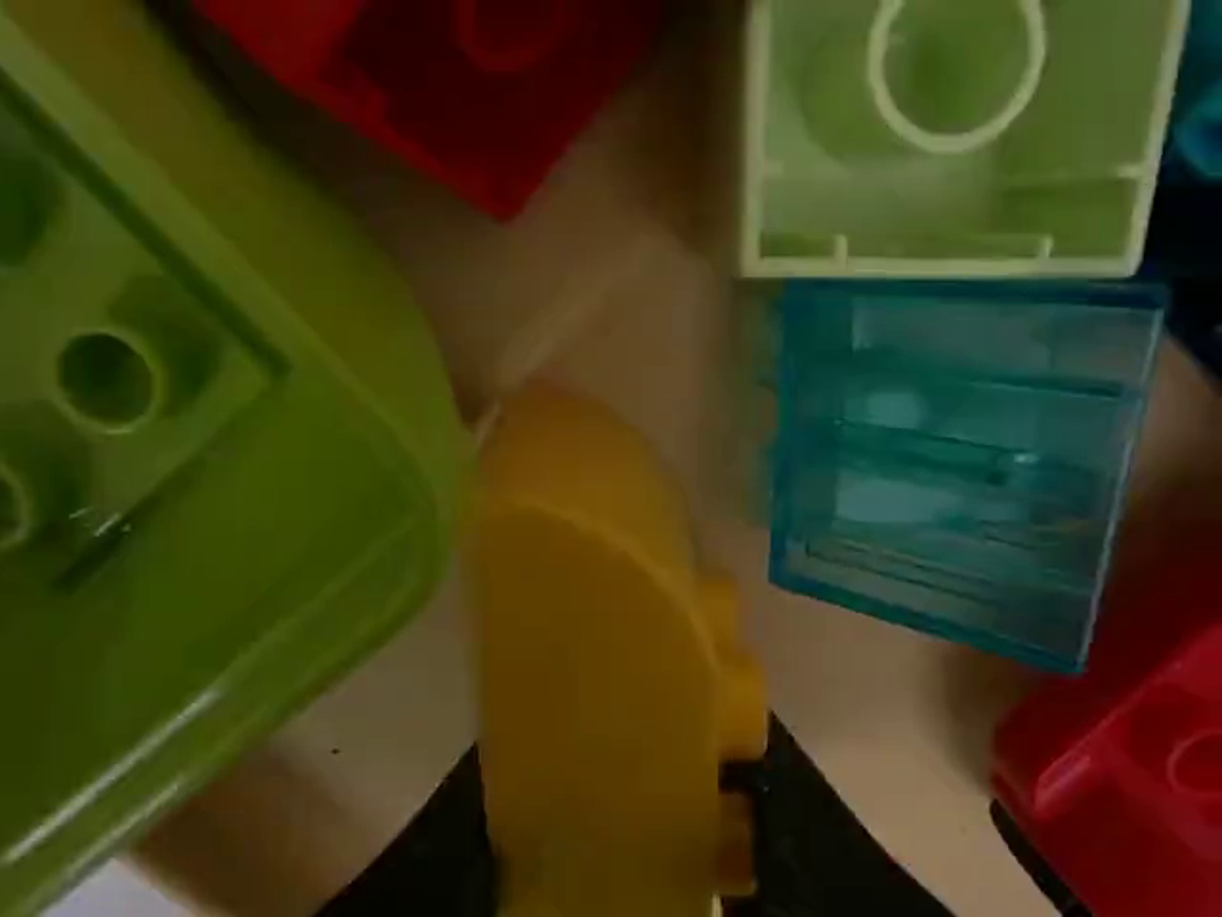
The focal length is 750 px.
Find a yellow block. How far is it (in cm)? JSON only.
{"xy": [590, 705], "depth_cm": 6.1}
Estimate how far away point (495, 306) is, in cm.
8.0
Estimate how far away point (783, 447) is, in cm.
7.0
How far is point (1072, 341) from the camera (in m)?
0.062
